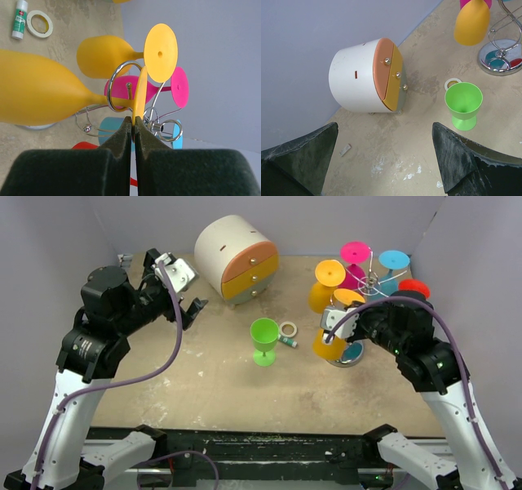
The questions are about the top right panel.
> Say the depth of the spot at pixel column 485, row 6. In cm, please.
Depth: 34.6 centimetres.
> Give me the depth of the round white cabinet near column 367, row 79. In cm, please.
I'd say 43.1 centimetres.
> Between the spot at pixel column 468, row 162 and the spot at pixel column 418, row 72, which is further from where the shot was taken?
The spot at pixel column 418, row 72, by depth.
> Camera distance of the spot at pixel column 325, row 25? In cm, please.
Estimated at 54.6 centimetres.
